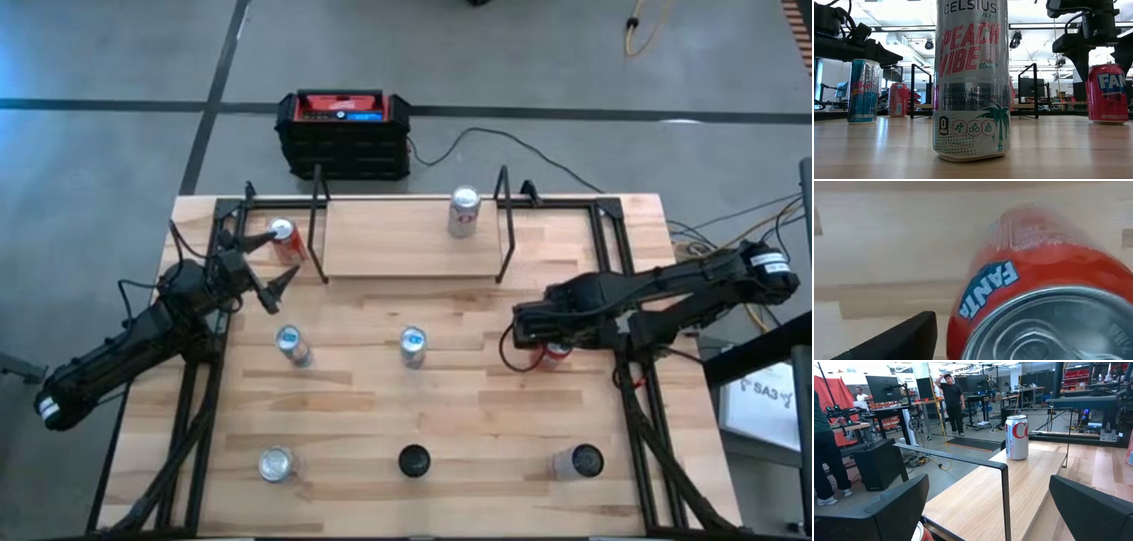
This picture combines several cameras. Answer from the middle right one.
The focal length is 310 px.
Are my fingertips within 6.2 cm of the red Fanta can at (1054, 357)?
yes
